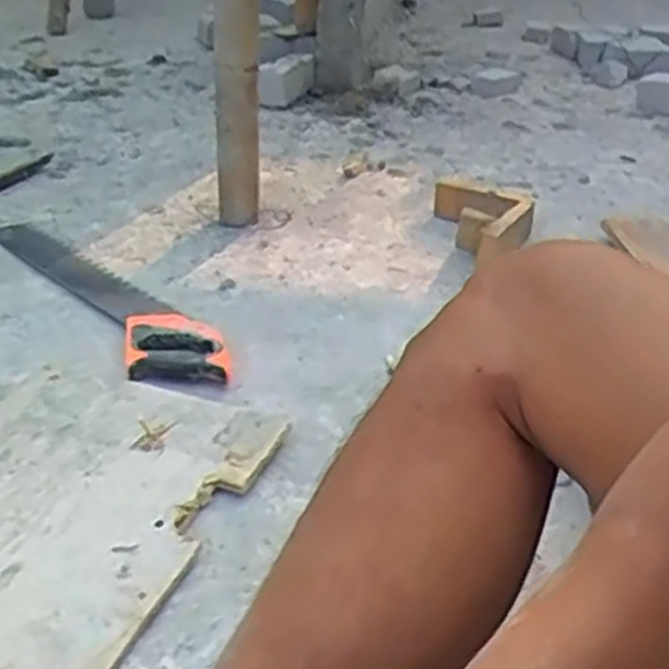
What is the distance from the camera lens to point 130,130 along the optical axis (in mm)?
1688

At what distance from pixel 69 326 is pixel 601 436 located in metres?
0.765

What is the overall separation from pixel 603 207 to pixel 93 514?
3.273ft

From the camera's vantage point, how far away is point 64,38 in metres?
2.143

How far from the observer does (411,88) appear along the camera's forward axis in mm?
1988

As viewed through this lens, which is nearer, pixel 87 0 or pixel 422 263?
pixel 422 263

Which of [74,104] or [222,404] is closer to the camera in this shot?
[222,404]

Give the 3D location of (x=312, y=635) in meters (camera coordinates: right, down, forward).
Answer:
(-0.011, 0.157, 0.466)

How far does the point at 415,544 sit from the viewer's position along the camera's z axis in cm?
48.2

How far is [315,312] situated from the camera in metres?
1.125

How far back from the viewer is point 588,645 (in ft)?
0.980

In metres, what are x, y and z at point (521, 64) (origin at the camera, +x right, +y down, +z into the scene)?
(0.472, -0.680, 2.206)

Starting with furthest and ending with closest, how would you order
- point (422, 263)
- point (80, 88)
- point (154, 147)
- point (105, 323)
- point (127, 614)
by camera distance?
point (80, 88) > point (154, 147) > point (422, 263) > point (105, 323) > point (127, 614)

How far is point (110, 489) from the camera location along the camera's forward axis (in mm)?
802

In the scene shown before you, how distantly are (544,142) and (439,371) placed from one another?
1.318m

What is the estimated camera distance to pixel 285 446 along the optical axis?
88.7 centimetres

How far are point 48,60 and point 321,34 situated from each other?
0.634m

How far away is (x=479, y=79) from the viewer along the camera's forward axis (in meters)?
2.078

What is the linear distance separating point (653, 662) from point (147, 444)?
627 mm

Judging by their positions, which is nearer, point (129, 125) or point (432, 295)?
point (432, 295)

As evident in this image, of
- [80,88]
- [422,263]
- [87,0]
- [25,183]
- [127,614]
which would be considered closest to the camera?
[127,614]

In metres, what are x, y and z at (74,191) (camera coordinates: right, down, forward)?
(-0.410, -0.227, 1.410)

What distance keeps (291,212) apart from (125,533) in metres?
0.736
